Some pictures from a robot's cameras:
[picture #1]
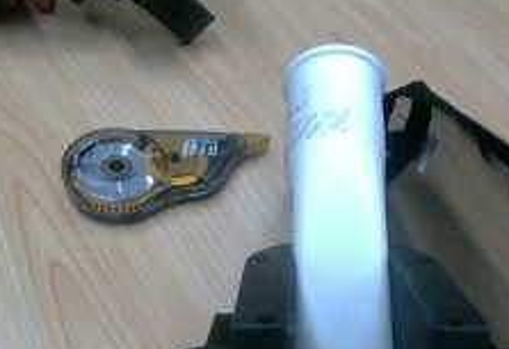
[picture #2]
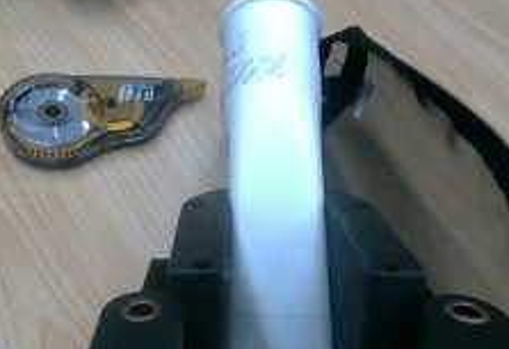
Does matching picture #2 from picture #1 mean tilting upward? No
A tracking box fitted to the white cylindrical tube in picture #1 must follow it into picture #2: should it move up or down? Up
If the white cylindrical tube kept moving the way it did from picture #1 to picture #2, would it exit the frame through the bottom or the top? The top
